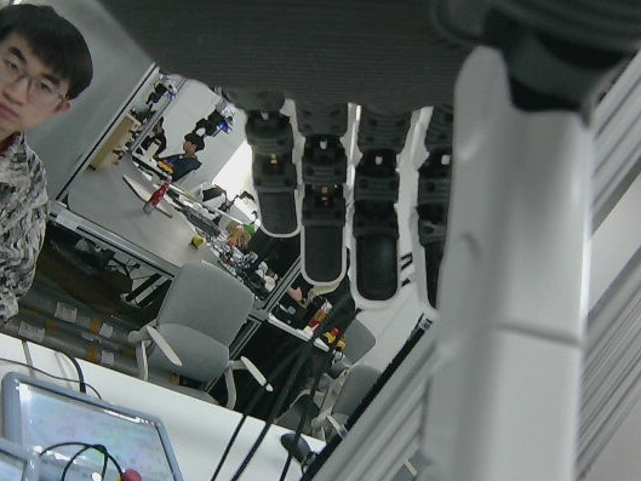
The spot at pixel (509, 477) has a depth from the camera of 8 centimeters.
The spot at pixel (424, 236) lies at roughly 20 centimeters from the camera.
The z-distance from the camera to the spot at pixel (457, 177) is 10 centimeters.
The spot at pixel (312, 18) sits 9 centimeters from the camera.
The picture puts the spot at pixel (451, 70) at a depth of 11 centimeters.
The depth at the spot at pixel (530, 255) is 9 centimeters.
